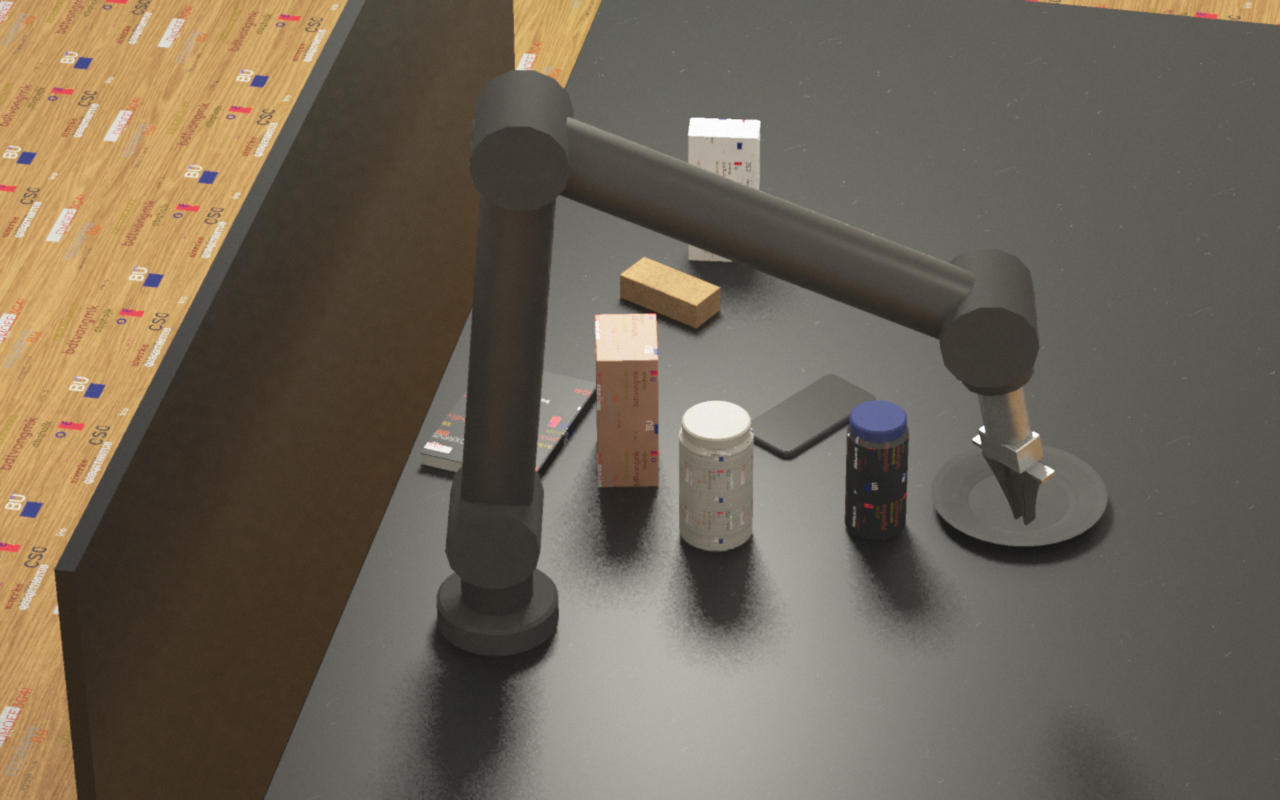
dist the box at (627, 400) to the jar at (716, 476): 0.16 m
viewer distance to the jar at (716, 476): 4.74 m
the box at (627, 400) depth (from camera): 4.83 m
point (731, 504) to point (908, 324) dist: 0.42 m
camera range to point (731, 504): 4.76 m
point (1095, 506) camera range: 4.84 m
